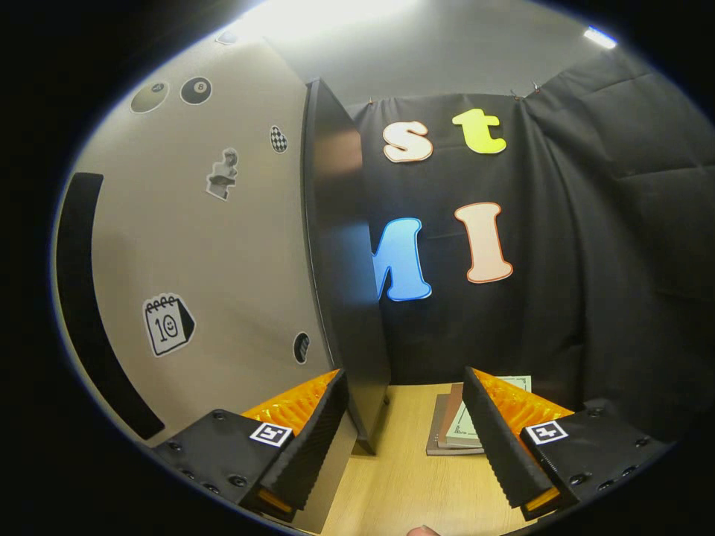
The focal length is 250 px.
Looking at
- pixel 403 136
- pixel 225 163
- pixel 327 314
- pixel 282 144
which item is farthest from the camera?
pixel 403 136

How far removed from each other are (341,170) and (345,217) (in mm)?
117

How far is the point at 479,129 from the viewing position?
0.738m

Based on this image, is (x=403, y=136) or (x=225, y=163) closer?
(x=225, y=163)

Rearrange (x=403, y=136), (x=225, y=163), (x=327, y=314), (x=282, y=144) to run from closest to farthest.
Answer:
1. (x=225, y=163)
2. (x=282, y=144)
3. (x=327, y=314)
4. (x=403, y=136)

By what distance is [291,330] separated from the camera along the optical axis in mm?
275

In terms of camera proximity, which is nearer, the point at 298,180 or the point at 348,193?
the point at 298,180

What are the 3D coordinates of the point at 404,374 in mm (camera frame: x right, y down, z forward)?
(164, 462, 816)

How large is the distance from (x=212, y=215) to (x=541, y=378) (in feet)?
3.493

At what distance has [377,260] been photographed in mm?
817

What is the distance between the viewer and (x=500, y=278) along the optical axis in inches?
27.82

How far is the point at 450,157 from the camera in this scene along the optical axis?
0.775 metres

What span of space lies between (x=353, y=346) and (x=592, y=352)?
754mm

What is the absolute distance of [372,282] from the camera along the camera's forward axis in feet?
1.992

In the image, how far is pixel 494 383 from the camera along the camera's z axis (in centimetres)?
9.9

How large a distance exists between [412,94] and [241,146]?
1.071m

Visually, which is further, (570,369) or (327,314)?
(570,369)

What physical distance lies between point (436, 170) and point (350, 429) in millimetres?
923

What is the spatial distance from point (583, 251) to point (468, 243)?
16.02 inches

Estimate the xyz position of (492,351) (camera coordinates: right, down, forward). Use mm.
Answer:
(474, 344, 713)

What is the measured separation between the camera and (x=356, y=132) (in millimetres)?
597

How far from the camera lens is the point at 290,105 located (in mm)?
287

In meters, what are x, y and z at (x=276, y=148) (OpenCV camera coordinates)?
(-0.114, -0.175, 0.267)
